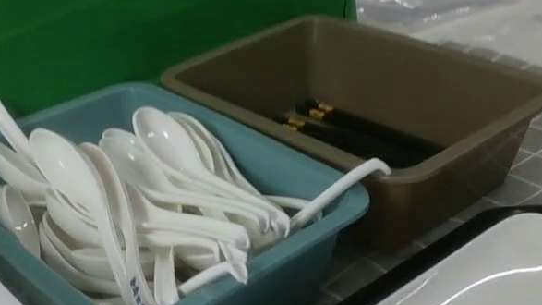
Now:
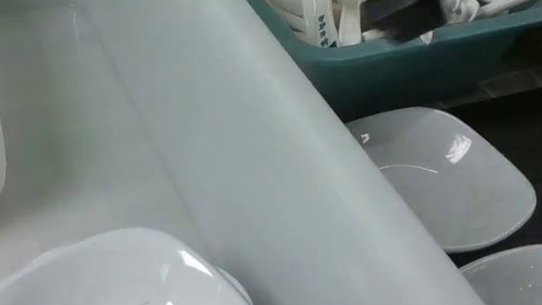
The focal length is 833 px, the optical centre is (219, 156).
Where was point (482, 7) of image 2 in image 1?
[294, 218]
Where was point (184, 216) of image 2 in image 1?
out of view
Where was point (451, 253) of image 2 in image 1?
out of view
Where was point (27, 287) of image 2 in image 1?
out of view
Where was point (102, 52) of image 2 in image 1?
out of view
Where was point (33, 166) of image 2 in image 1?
out of view
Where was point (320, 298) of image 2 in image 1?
out of view
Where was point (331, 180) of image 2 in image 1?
out of view
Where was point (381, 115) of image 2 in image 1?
out of view
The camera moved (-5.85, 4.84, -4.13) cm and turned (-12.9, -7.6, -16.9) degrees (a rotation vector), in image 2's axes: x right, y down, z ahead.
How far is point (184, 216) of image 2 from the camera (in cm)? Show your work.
Match in image 1: out of view, so can't triangulate
Estimated depth ≈ 53.1 cm
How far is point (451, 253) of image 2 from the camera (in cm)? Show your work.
Match in image 1: out of view, so can't triangulate
Estimated depth ≈ 52.3 cm
